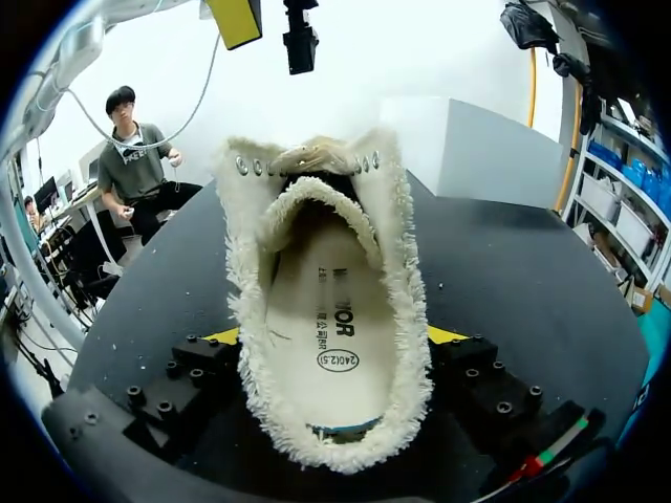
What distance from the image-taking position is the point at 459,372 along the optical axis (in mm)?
61

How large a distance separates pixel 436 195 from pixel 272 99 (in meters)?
1.381

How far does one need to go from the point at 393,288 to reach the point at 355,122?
4.786 ft

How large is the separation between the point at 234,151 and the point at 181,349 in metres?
0.092

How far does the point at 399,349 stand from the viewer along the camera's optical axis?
0.234 feet

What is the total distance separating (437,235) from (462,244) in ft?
0.091

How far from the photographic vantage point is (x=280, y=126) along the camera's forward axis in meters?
1.283

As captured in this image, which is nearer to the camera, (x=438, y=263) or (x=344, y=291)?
(x=344, y=291)

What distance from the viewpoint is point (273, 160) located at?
0.132m

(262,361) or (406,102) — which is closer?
(262,361)

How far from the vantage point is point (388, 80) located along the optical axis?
1.074 m

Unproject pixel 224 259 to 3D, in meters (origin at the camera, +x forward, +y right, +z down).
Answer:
(0.174, -0.097, 0.009)

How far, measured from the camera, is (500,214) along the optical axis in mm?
250

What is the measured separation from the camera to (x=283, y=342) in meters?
0.091

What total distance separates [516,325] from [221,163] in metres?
0.203

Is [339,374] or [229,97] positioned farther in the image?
[229,97]

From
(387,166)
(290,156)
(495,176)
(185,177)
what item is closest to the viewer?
(387,166)

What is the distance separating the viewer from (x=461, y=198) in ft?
0.924

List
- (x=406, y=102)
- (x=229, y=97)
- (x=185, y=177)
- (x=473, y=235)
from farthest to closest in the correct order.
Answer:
(x=185, y=177), (x=229, y=97), (x=406, y=102), (x=473, y=235)

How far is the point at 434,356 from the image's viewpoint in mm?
77

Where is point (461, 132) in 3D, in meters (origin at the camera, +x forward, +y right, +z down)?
(0.222, 0.160, -0.150)

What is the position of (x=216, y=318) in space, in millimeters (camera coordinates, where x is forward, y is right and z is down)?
(126, -80, 45)

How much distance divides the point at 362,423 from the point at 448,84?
1.695 metres
